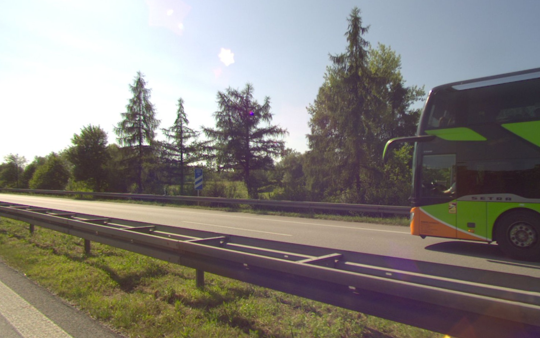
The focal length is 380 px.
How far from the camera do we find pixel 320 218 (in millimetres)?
18297

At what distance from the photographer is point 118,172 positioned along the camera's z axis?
130 ft

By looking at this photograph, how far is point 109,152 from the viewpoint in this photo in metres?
39.4

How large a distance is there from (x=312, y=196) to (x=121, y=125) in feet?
79.4

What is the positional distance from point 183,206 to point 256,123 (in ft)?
25.5

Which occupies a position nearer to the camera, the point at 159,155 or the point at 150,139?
the point at 159,155

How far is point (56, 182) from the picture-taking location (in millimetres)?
57654

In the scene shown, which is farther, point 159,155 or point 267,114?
point 159,155

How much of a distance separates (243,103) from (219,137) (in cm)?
331

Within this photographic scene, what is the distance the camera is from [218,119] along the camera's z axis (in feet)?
91.2

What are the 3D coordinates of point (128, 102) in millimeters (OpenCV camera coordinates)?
(-15079, -6952, 41706)

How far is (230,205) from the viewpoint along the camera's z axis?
27.9 metres

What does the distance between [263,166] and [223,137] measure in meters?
3.51

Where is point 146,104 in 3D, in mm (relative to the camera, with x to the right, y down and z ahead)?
(-13214, -6733, 41581)

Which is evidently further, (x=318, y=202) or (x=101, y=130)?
(x=101, y=130)

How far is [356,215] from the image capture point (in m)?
19.8

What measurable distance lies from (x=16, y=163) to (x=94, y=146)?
114 feet

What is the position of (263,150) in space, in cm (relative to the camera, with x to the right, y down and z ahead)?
(-36, -116, 2481)

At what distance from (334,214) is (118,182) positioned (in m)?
30.1

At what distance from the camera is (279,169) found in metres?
28.6

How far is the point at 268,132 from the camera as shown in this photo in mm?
26294

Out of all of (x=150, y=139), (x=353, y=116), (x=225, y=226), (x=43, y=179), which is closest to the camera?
(x=225, y=226)

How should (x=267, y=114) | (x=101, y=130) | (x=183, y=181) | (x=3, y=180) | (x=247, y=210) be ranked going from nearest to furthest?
(x=247, y=210) < (x=267, y=114) < (x=183, y=181) < (x=101, y=130) < (x=3, y=180)
